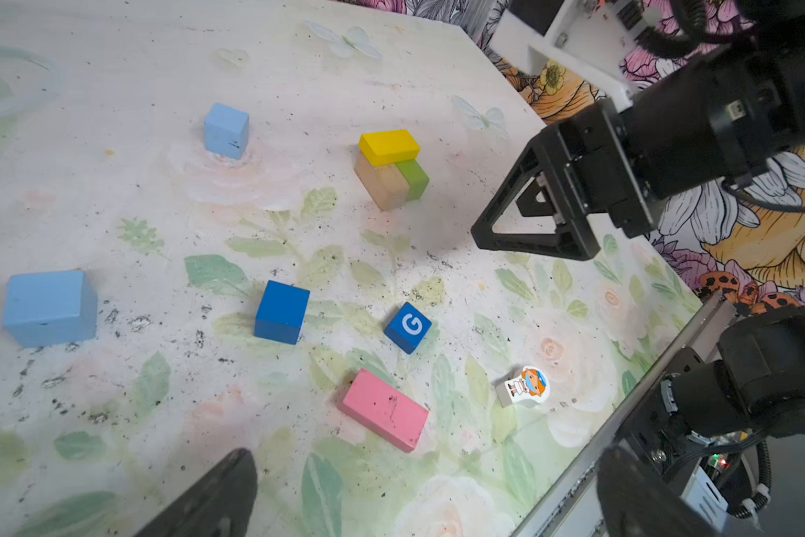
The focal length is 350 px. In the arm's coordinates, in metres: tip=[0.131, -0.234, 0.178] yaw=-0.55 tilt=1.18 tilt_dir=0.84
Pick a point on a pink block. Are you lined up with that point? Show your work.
Pink block: pixel (377, 405)
Spot straight below the gripper: (313, 531)
Error right in the picture ~ 0.029 m
Error up in the picture ~ 0.069 m
Picture right, in the arm's axes = (cos(yaw), sin(yaw)) = (cos(-0.55), sin(-0.55)) = (0.853, -0.523)
Picture up, in the arm's axes = (-sin(yaw), cos(yaw)) = (0.523, 0.853)
Move = error right * picture right + error up * picture up = 0.029 * (0.853, -0.523) + 0.069 * (0.523, 0.853) = (0.061, 0.044) m
Goal = tip + move = (0.131, -0.234) + (0.061, 0.044) = (0.192, -0.190) m
Length of the move = sqrt(0.061**2 + 0.044**2) = 0.075 m
Lined up (within 0.02 m)? 0.075 >= 0.02, so no
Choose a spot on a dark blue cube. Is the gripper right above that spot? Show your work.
Dark blue cube: pixel (286, 300)
Spot straight below the gripper: (313, 531)
Error right in the picture ~ -0.047 m
Error up in the picture ~ 0.123 m
Picture right, in the arm's axes = (cos(yaw), sin(yaw)) = (cos(-0.55), sin(-0.55)) = (0.853, -0.523)
Picture up, in the arm's axes = (-sin(yaw), cos(yaw)) = (0.523, 0.853)
Move = error right * picture right + error up * picture up = -0.047 * (0.853, -0.523) + 0.123 * (0.523, 0.853) = (0.024, 0.130) m
Goal = tip + move = (0.131, -0.234) + (0.024, 0.130) = (0.155, -0.104) m
Length of the move = sqrt(0.024**2 + 0.130**2) = 0.132 m
Lined up (within 0.02 m)? 0.132 >= 0.02, so no
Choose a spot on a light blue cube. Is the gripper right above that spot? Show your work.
Light blue cube: pixel (52, 302)
Spot straight below the gripper: (313, 531)
Error right in the picture ~ -0.165 m
Error up in the picture ~ 0.091 m
Picture right, in the arm's axes = (cos(yaw), sin(yaw)) = (cos(-0.55), sin(-0.55)) = (0.853, -0.523)
Picture up, in the arm's axes = (-sin(yaw), cos(yaw)) = (0.523, 0.853)
Move = error right * picture right + error up * picture up = -0.165 * (0.853, -0.523) + 0.091 * (0.523, 0.853) = (-0.093, 0.164) m
Goal = tip + move = (0.131, -0.234) + (-0.093, 0.164) = (0.038, -0.070) m
Length of the move = sqrt((-0.093)**2 + 0.164**2) = 0.189 m
Lined up (within 0.02 m)? 0.189 >= 0.02, so no
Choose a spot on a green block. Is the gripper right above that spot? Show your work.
Green block: pixel (415, 176)
Spot straight below the gripper: (313, 531)
Error right in the picture ~ 0.046 m
Error up in the picture ~ 0.296 m
Picture right, in the arm's axes = (cos(yaw), sin(yaw)) = (cos(-0.55), sin(-0.55)) = (0.853, -0.523)
Picture up, in the arm's axes = (-sin(yaw), cos(yaw)) = (0.523, 0.853)
Move = error right * picture right + error up * picture up = 0.046 * (0.853, -0.523) + 0.296 * (0.523, 0.853) = (0.194, 0.228) m
Goal = tip + move = (0.131, -0.234) + (0.194, 0.228) = (0.325, -0.006) m
Length of the move = sqrt(0.194**2 + 0.228**2) = 0.299 m
Lined up (within 0.02 m)? 0.299 >= 0.02, so no
